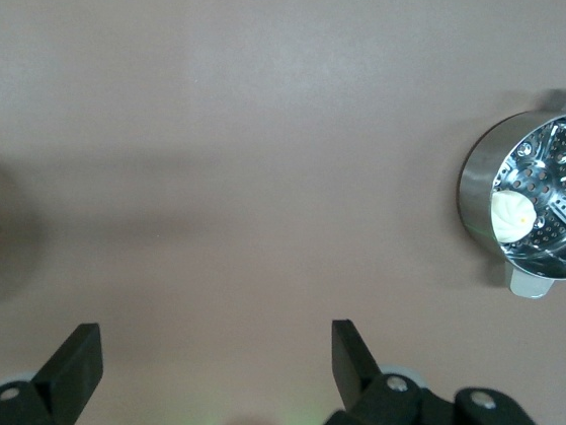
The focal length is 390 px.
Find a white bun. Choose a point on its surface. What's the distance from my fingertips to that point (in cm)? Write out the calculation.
Where the fingertips would meet: pixel (218, 326), depth ≈ 16.4 cm
White bun: pixel (520, 203), depth ≈ 57.4 cm
Ahead = object depth − fingertip depth = 57.4 − 16.4 = 41.0 cm
Right of the fingertips ≈ 42.0 cm
Down from the fingertips ≈ -3.0 cm
Distance = √(ahead² + right² + down²) = √(41.0² + 42.0² + (-3.0)²) = 58.8 cm
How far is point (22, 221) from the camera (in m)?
0.604
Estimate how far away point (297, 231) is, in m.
0.615
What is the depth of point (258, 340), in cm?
65.2
